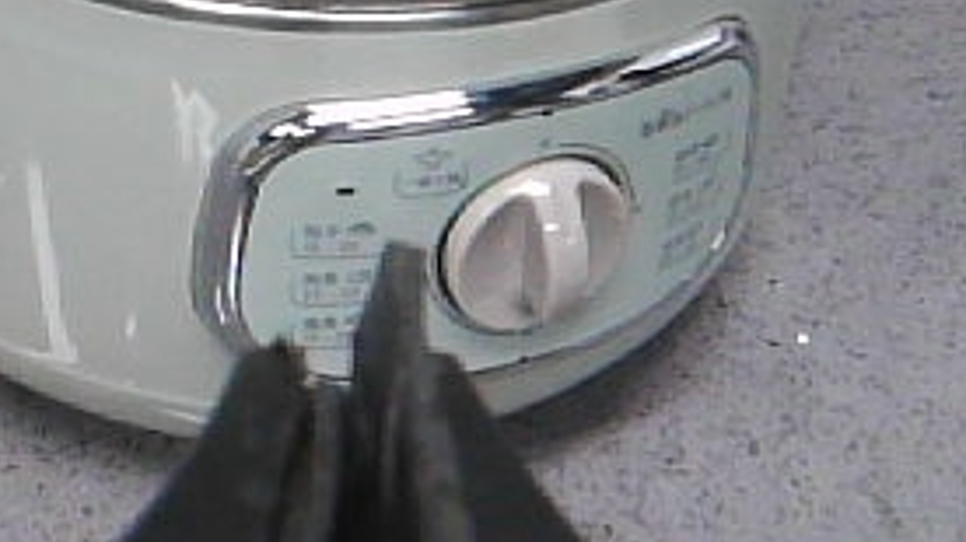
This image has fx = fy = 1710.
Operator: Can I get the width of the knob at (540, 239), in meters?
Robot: My estimate is 0.039 m.
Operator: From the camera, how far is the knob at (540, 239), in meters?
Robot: It's roughly 0.320 m from the lens.
